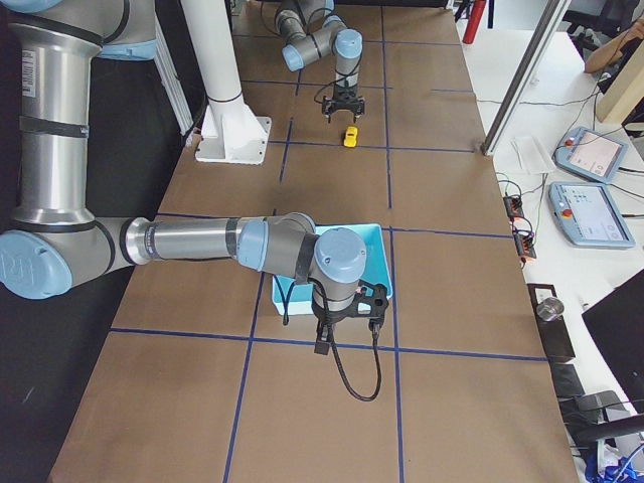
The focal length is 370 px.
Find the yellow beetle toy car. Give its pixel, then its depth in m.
(350, 141), 1.459 m
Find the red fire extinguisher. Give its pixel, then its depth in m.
(474, 18), 2.013 m
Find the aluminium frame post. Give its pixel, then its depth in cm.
(552, 15), 101.6 cm
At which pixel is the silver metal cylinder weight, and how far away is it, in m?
(550, 308), 1.091 m
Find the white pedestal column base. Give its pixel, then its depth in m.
(230, 131), 1.373 m
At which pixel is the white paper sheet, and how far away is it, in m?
(532, 159), 1.564 m
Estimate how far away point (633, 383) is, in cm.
88.4
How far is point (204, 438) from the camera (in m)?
0.888
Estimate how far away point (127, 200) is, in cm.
126.1
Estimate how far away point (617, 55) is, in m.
1.884
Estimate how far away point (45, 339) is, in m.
0.929
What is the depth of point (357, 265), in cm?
52.0
